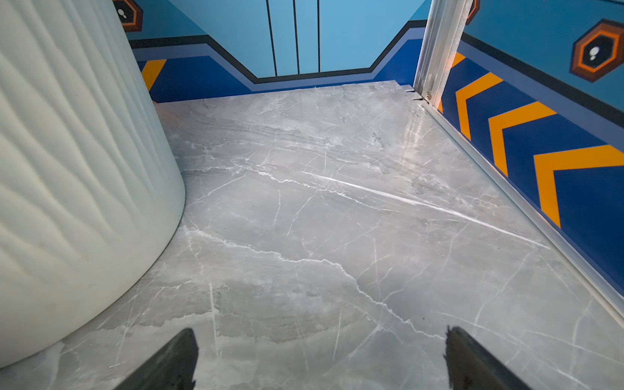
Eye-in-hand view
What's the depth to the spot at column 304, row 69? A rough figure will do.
Estimated at 43 centimetres.
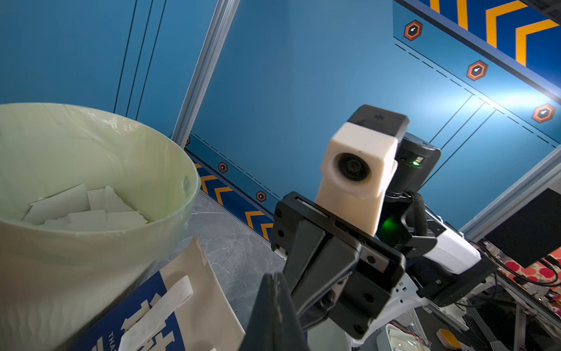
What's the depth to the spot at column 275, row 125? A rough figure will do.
Estimated at 71 centimetres.
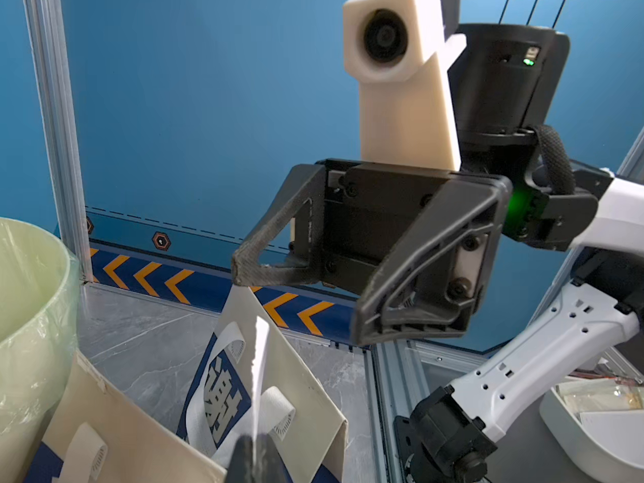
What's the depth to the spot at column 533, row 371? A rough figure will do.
Estimated at 43 centimetres.
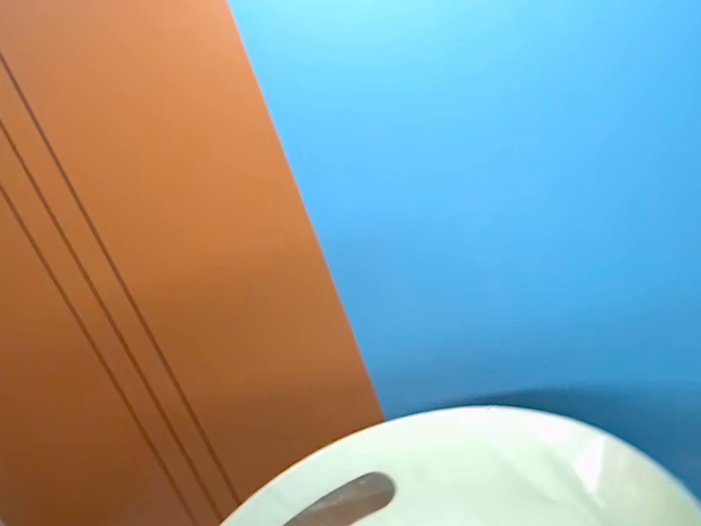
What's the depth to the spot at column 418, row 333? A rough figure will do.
Estimated at 46 centimetres.
